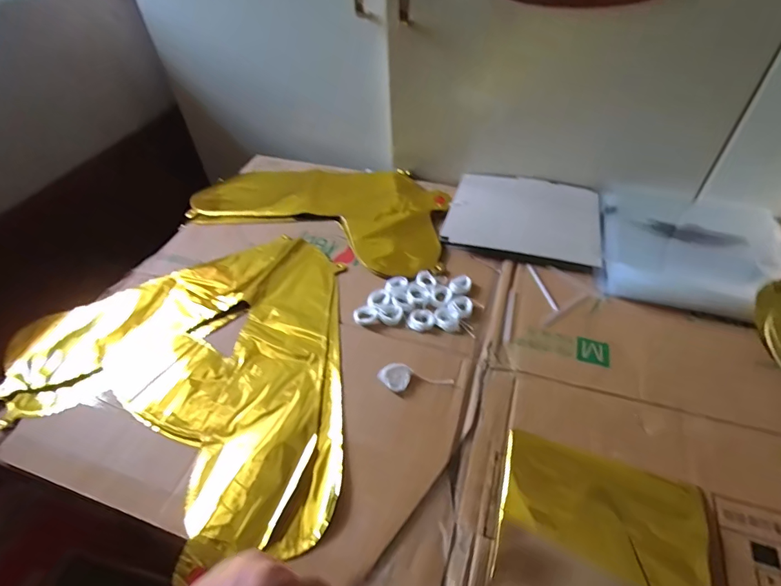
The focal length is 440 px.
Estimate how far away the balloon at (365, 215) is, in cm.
66.8
